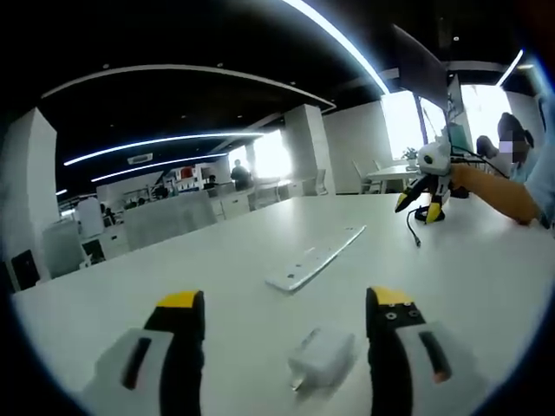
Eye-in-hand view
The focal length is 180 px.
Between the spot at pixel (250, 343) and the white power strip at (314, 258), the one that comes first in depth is the spot at pixel (250, 343).
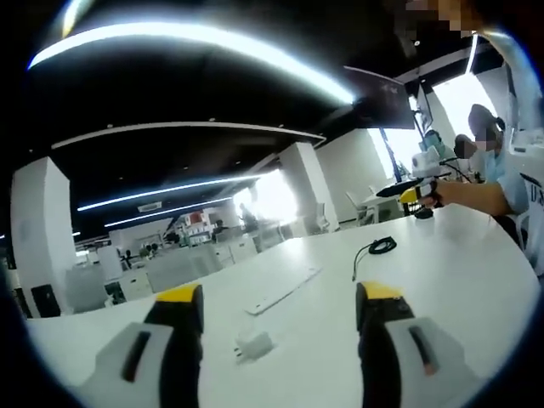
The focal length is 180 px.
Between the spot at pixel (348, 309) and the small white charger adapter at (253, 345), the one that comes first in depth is the small white charger adapter at (253, 345).
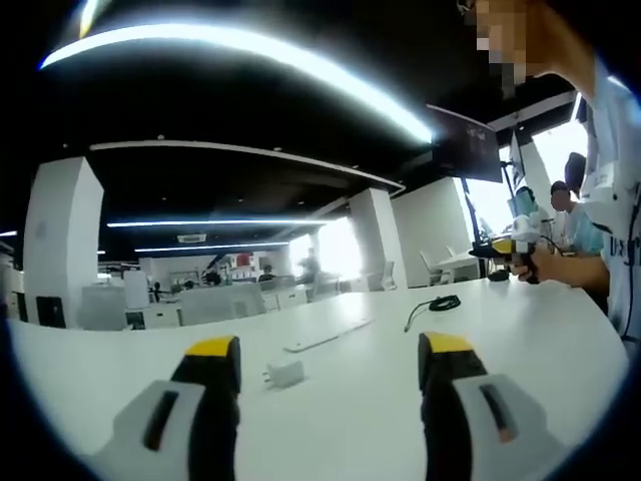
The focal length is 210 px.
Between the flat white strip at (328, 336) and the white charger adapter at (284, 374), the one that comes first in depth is the white charger adapter.
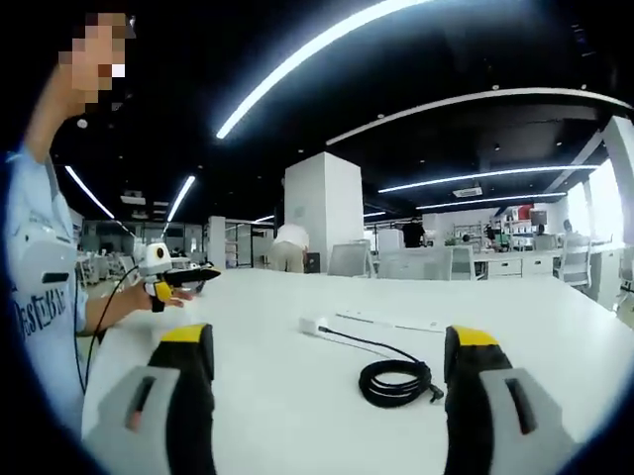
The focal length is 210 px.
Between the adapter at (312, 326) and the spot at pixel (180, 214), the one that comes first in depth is the adapter at (312, 326).
